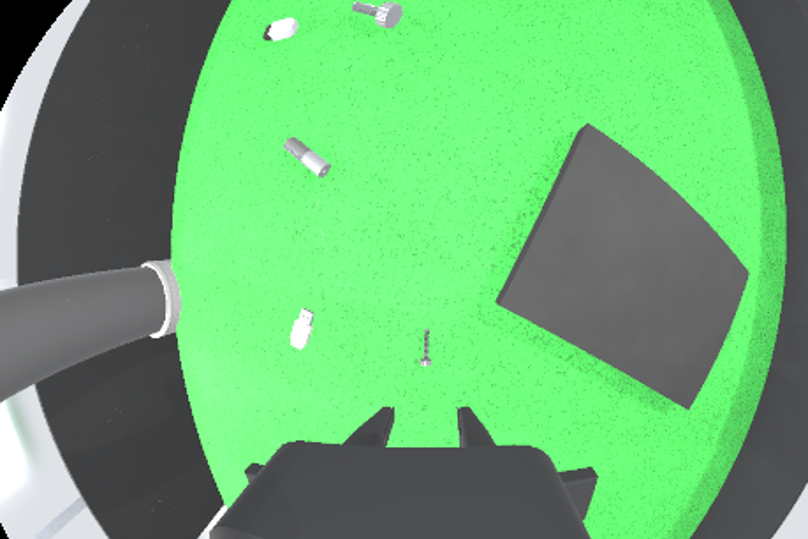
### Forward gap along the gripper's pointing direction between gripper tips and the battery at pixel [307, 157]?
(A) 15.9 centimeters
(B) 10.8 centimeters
B

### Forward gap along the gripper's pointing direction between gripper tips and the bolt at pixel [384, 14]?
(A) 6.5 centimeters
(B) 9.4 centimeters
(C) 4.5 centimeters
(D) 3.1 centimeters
B

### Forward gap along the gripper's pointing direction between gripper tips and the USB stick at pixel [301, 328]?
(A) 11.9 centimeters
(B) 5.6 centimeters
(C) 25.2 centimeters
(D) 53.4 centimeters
A

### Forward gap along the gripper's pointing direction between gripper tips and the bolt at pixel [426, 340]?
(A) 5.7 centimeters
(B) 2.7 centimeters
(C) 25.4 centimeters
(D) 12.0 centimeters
D

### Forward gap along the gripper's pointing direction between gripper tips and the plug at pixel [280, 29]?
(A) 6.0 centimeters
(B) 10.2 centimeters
B

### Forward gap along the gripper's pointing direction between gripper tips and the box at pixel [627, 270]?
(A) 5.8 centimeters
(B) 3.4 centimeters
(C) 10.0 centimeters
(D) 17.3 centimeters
C

